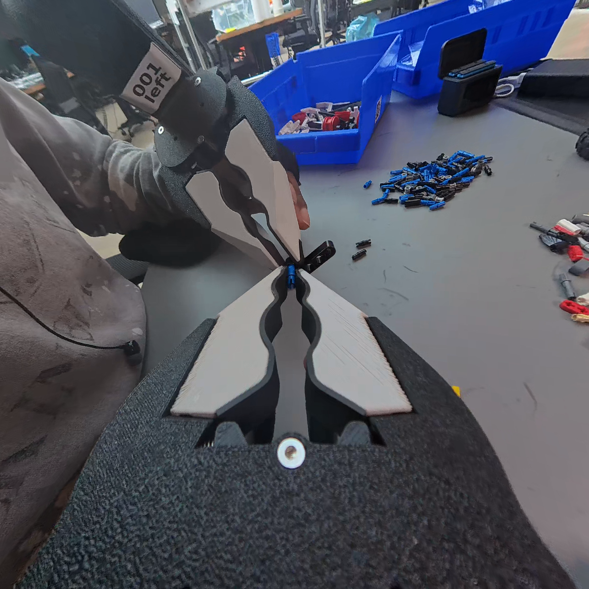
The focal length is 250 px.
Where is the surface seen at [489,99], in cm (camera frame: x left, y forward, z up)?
(-32.2, 40.8, 32.2)

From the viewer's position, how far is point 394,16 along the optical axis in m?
2.11

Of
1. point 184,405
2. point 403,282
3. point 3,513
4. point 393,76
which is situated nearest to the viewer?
point 184,405

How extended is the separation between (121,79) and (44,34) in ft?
0.13

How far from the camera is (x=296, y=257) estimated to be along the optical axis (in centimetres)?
15.2

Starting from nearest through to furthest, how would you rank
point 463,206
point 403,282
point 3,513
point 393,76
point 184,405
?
1. point 184,405
2. point 3,513
3. point 403,282
4. point 463,206
5. point 393,76

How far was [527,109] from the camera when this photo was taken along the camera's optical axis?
0.38 meters

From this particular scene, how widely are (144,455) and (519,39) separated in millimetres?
774

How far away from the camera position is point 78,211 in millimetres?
329

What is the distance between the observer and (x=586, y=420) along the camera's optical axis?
0.468ft

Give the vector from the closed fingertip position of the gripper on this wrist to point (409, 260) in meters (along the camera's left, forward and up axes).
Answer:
(-0.114, 0.091, 0.019)

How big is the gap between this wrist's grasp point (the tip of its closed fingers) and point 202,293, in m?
0.17

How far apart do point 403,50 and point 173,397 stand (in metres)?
0.83

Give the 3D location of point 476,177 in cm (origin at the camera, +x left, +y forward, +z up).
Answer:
(-22.3, 30.3, 14.4)

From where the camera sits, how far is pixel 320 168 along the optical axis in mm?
405

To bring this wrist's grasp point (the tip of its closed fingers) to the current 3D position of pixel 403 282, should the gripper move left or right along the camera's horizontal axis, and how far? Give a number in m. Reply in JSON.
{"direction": "right", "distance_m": 0.102}

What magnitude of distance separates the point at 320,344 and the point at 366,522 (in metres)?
0.05

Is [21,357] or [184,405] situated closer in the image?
[184,405]

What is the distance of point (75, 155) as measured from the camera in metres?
0.31

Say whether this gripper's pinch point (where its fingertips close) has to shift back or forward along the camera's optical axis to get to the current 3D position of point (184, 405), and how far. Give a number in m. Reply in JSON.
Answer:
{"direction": "back", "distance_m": 0.088}

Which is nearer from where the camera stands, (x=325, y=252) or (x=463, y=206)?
(x=325, y=252)

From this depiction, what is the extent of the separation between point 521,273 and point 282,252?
22.6 centimetres

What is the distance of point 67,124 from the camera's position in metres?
0.31

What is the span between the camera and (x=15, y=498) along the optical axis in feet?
0.46

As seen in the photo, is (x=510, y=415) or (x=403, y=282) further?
(x=403, y=282)

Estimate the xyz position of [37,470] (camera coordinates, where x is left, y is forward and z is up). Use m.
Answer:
(0.155, 0.149, -0.106)

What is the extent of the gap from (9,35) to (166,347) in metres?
5.90
